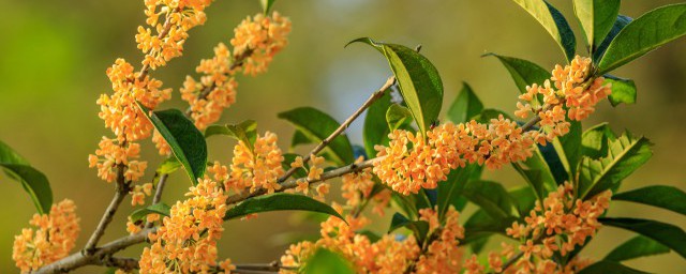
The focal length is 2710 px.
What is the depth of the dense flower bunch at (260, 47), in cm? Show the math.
Edge pixels: (259, 14), (259, 73)
Actual size ~ 3.5 cm
Size in the image = 73 - 14 = 59 px
Distance = focal length * actual size / size in the image = 2710 * 3.5 / 59 = 160.8 cm
